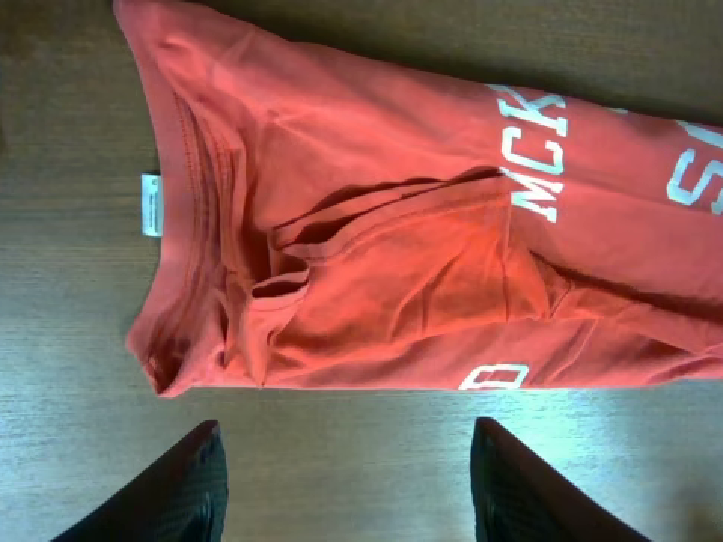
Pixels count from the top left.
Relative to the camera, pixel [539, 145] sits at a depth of 0.25 metres.
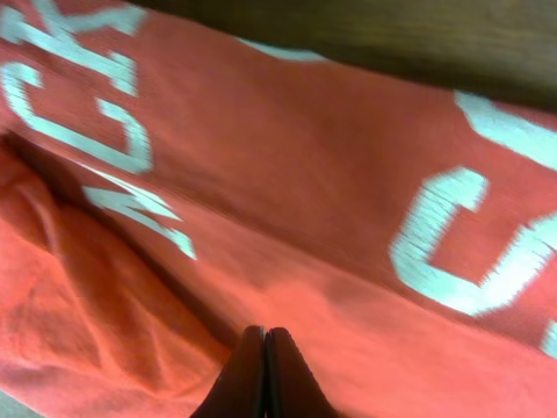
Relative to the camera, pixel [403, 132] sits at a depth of 0.08 metres.
